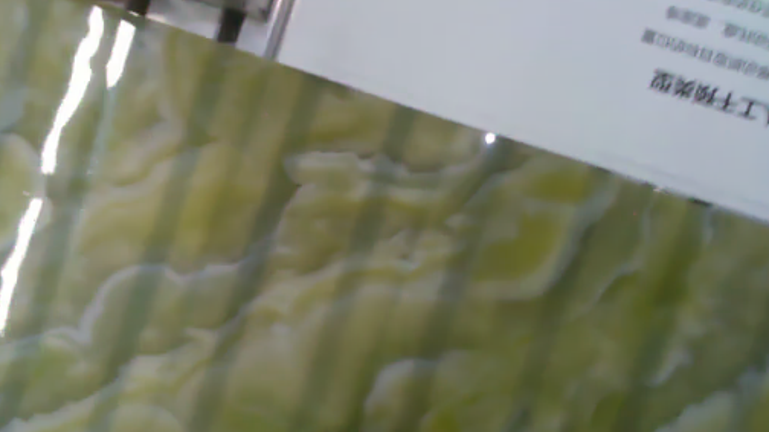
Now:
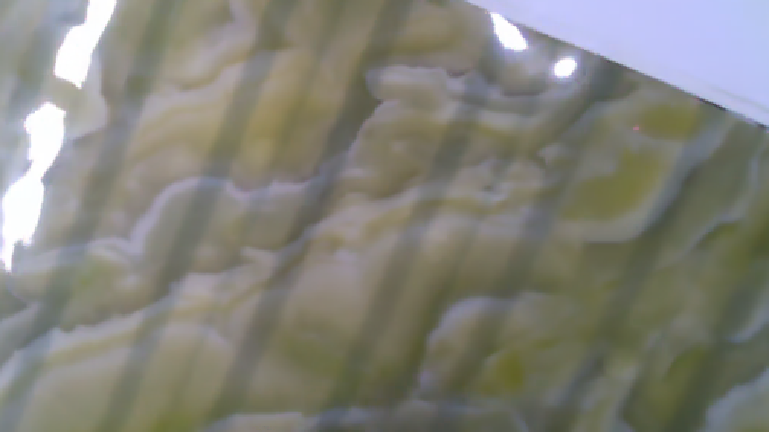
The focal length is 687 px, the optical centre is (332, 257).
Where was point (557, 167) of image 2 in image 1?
[464, 234]
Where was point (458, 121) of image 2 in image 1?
[371, 198]
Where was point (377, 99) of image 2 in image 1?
[296, 184]
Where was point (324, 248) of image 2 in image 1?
[260, 323]
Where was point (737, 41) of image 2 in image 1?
[618, 108]
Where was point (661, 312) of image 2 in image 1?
[577, 361]
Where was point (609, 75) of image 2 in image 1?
[502, 149]
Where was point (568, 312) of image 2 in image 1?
[490, 367]
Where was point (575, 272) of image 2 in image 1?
[493, 329]
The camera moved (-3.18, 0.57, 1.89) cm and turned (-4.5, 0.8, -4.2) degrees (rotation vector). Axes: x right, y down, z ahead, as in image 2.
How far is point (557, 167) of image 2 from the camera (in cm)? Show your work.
Same point in image 1: (464, 234)
Lens distortion: small
With the camera's turn undone = (464, 234) rotated by (4.5, -0.8, 4.2) degrees = (458, 189)
Parallax in x = 458 - 557 = -99 px
Pixels from centre = 458 - 332 = 126 px
Depth = (focal length · move right - pixels from centre · move ahead) / parallax = (687 · (-3.18) - 126 · 1.89) / (-99) = (-2184.66 - 238.14) / (-99) = -2422.8 / (-99) = 24.5 cm
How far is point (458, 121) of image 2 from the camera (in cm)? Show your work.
Same point in image 1: (371, 198)
Lens distortion: small
With the camera's turn undone = (371, 198) rotated by (4.5, -0.8, 4.2) degrees = (368, 146)
Parallax in x = 368 - 458 = -90 px
Pixels from centre = 368 - 332 = 36 px
Depth = (focal length · move right - pixels from centre · move ahead) / parallax = (687 · (-3.18) - 36 · 1.89) / (-90) = (-2184.66 - 68.04) / (-90) = -2252.7 / (-90) = 25.0 cm
